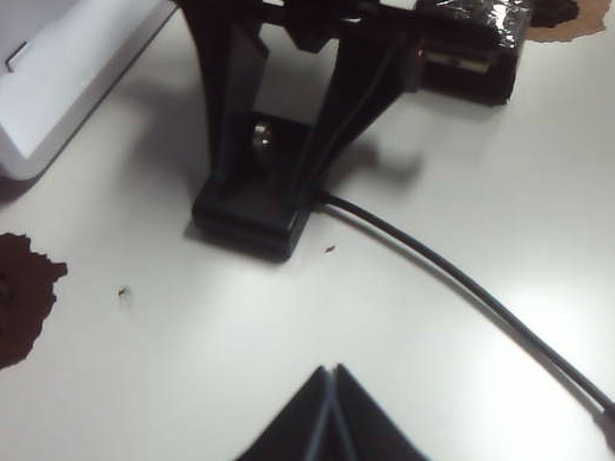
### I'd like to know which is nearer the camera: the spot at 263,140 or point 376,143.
The spot at 263,140.

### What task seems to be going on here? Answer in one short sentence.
A gripper seems to be approaching a black stand-like device on a table, though the exact goal isn't clear.

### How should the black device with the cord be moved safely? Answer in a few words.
Hold its body, don't pull the cable.

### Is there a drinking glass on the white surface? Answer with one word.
No

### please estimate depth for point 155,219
Approximately 27.3cm.

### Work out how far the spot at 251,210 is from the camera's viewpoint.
Approximately 24.9cm.

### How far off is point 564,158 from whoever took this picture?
Approximately 28.4cm.

